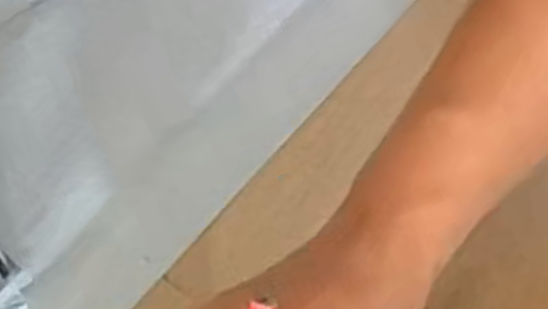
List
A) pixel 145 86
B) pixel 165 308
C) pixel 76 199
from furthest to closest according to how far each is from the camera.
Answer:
1. pixel 145 86
2. pixel 76 199
3. pixel 165 308

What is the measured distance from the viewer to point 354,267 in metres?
0.35

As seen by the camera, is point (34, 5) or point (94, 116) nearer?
point (94, 116)

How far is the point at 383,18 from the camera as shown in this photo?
611 millimetres

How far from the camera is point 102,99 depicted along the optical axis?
0.58m

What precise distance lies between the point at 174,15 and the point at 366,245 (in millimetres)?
322

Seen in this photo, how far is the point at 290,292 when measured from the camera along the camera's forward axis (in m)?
0.35

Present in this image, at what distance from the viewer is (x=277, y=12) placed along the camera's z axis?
2.014ft

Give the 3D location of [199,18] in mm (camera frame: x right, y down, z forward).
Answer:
(-50, -92, 621)

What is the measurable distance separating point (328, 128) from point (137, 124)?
0.12 meters

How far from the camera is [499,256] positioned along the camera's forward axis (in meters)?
0.46

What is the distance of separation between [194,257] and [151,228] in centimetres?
4.4

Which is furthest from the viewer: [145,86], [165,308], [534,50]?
[145,86]

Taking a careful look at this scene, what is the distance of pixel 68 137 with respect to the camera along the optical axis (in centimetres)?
56.1

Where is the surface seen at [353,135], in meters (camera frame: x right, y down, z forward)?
(0.044, -0.010, 0.508)

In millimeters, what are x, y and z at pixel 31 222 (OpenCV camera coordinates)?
(-130, 36, 512)

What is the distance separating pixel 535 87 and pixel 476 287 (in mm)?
142

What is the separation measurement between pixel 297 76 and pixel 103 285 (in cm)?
17.6

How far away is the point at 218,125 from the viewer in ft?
1.84

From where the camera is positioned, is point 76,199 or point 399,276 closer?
point 399,276

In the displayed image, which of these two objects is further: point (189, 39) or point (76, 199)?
point (189, 39)

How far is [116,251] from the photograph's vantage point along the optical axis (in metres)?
0.51

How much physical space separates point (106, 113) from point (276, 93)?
10.4cm
